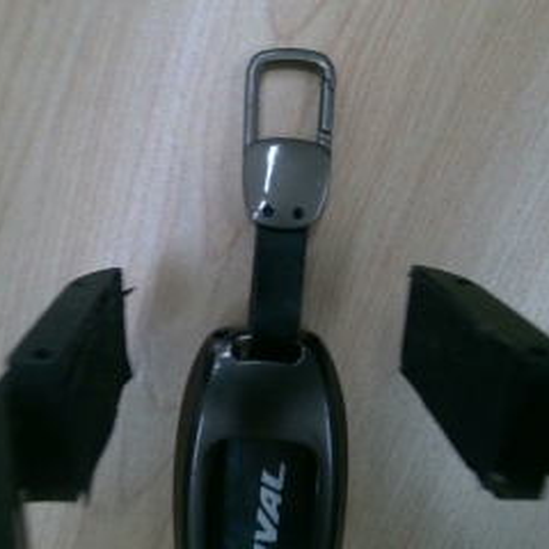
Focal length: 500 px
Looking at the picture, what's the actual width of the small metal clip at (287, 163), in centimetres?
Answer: around 2.0 centimetres
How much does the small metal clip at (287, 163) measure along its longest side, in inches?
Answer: around 1.7 inches
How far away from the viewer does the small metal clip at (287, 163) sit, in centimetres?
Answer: around 11.3 centimetres
